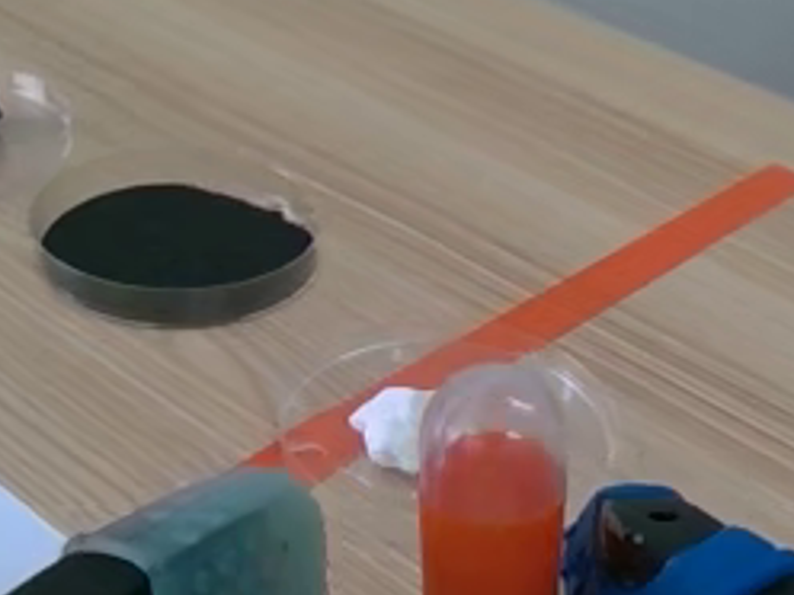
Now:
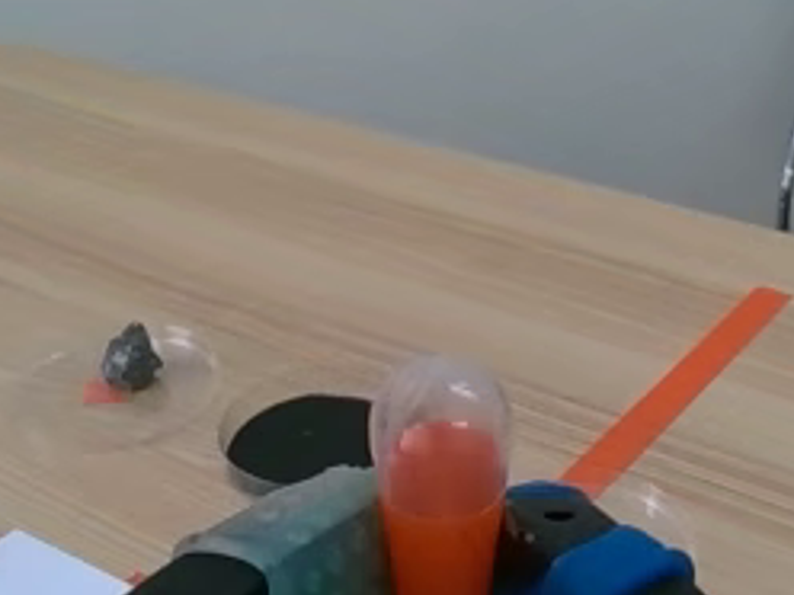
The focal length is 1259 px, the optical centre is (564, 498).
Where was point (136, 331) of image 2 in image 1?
out of view
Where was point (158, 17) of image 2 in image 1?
out of view
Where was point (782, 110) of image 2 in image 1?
out of view
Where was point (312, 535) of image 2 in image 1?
on the gripper
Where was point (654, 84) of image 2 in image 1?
out of view
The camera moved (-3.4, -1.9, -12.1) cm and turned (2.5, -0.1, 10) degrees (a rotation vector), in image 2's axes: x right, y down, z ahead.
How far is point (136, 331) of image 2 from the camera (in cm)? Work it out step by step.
Match in image 1: out of view, so can't triangulate
Estimated depth ≈ 55.5 cm
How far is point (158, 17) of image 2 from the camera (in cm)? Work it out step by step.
Match in image 1: out of view, so can't triangulate
Estimated depth ≈ 129.1 cm
